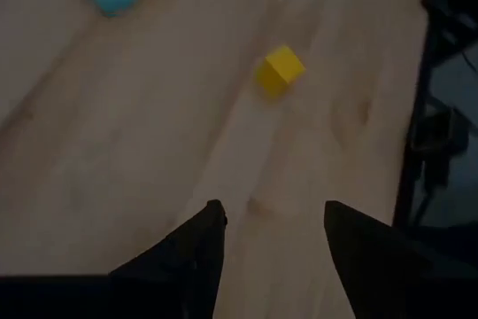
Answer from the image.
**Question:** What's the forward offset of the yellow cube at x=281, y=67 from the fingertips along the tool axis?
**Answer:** 17.5 cm

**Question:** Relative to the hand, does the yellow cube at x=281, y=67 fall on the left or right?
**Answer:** right

